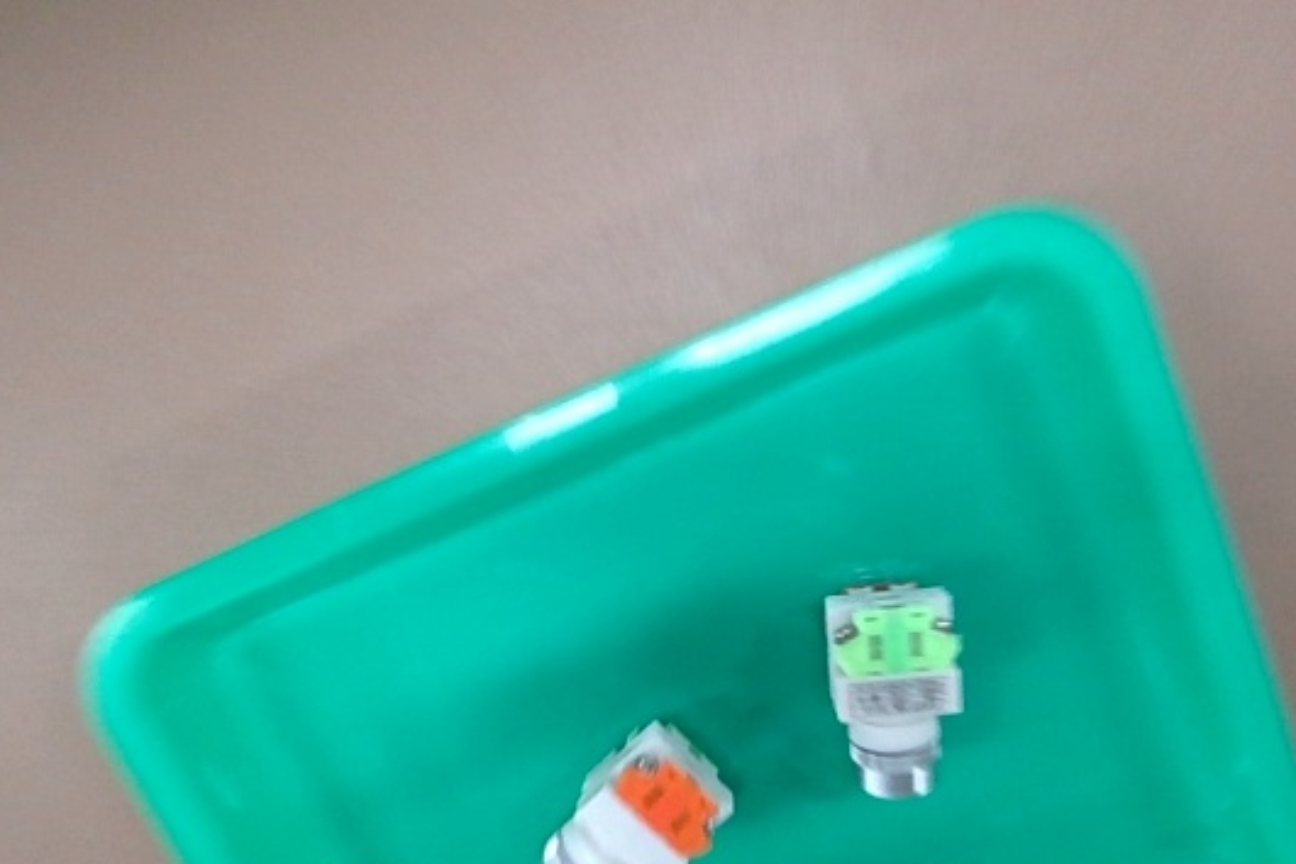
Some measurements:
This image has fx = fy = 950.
How long is it, the green-faced button at 894,662?
Answer: Around 65 millimetres.
What is the distance between the orange-faced button at 638,816 and the tray at 369,674, measured point to point?
Answer: Around 101 millimetres.
Where along the depth axis is the green-faced button at 894,662, counting from the camera?
Answer: Around 278 millimetres.
Width across the green-faced button at 894,662, please.
Answer: Around 39 millimetres.
distance from camera to the tray?
Answer: Around 310 millimetres.
